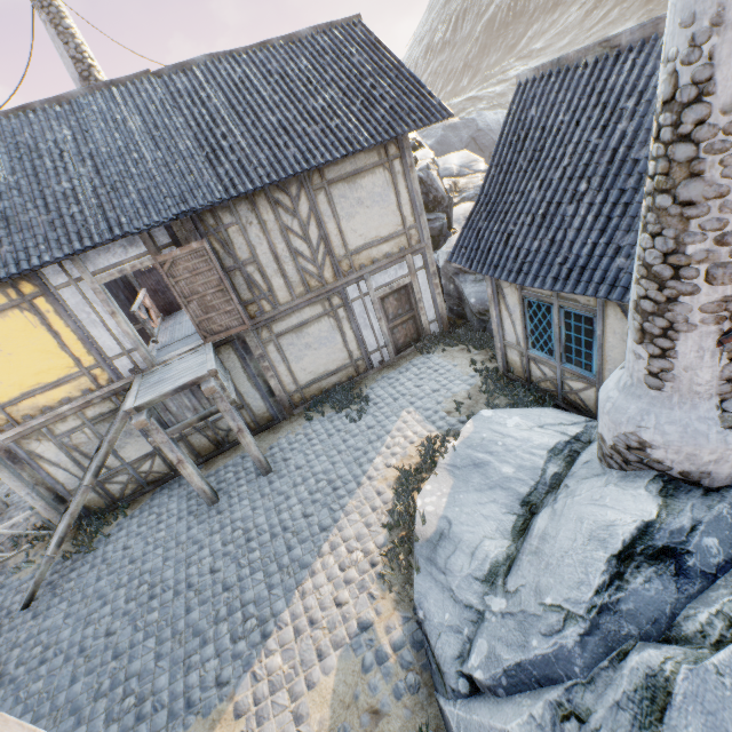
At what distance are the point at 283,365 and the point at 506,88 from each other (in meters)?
57.5

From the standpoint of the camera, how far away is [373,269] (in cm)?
1012

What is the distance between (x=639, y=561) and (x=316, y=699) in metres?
4.44

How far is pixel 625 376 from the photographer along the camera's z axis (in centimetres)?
465

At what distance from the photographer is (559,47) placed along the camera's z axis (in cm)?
5269

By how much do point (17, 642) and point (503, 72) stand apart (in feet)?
250

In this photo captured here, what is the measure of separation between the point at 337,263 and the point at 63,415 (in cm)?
738

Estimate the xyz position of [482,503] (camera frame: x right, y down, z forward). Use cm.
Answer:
(194, 231, 612)

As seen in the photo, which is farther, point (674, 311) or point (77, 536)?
point (77, 536)

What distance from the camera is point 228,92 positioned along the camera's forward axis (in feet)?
29.1

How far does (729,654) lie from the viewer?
3.02 m

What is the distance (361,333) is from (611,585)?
8.13m

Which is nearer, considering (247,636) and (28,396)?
(247,636)

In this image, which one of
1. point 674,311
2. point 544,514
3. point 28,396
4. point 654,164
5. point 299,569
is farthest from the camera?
point 28,396

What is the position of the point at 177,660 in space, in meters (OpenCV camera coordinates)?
(-3.04, 4.76, 5.91)

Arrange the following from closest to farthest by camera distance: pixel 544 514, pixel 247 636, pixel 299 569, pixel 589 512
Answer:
pixel 589 512 → pixel 544 514 → pixel 247 636 → pixel 299 569

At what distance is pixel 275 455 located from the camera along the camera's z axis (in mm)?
9500

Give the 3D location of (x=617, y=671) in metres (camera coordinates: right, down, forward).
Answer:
(2.28, 2.78, 3.32)

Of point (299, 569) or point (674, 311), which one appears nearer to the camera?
point (674, 311)

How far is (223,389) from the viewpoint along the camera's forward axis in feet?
25.6

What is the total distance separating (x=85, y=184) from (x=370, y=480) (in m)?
8.54

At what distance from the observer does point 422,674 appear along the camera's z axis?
15.8ft

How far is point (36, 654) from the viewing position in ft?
22.3
